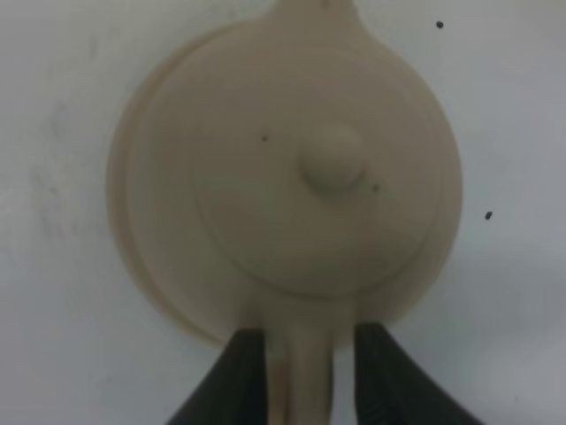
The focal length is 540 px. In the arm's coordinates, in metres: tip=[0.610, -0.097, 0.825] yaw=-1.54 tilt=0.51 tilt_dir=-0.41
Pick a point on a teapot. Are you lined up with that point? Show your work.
Teapot: at (302, 176)
Going straight down, the gripper lands at: (240, 312)
Error right in the picture ~ 0.010 m
Error up in the picture ~ 0.043 m
Picture right, in the arm's axes = (cos(yaw), sin(yaw)) = (cos(-1.54), sin(-1.54)) = (0.031, -1.000)
Picture up, in the arm's axes = (-sin(yaw), cos(yaw)) = (1.000, 0.031)
Move = error right * picture right + error up * picture up = 0.010 * (0.031, -1.000) + 0.043 * (1.000, 0.031) = (0.043, -0.009) m
New position = tip + move = (0.610, -0.097) + (0.043, -0.009) = (0.653, -0.106) m
Length of the move = sqrt(0.043**2 + (-0.009)**2) = 0.044 m
Lined up (within 0.02 m)? 0.044 >= 0.02, so no
